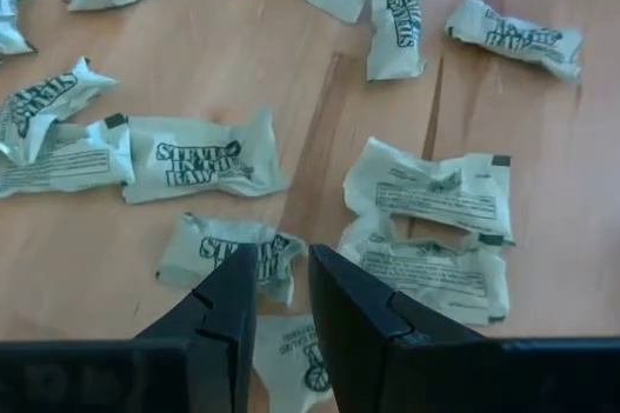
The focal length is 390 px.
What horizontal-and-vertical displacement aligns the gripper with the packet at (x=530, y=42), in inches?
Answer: right by 3.9 / up by 2.4
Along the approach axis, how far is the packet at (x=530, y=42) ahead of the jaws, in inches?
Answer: 2.6
